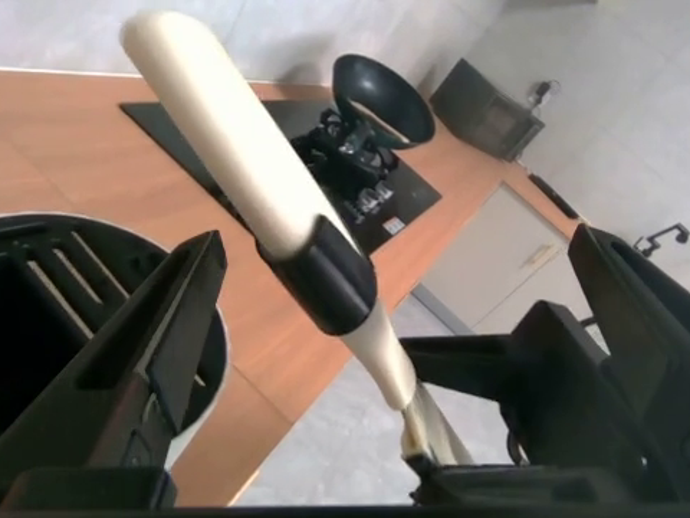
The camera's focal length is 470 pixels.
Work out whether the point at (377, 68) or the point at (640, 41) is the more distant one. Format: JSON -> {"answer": "point at (640, 41)"}
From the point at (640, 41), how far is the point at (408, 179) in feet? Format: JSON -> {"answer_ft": 4.2}
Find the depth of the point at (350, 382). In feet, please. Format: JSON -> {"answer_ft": 5.8}
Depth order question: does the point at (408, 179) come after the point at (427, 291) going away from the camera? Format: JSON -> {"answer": false}
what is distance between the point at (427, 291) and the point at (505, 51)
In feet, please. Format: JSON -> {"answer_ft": 3.5}
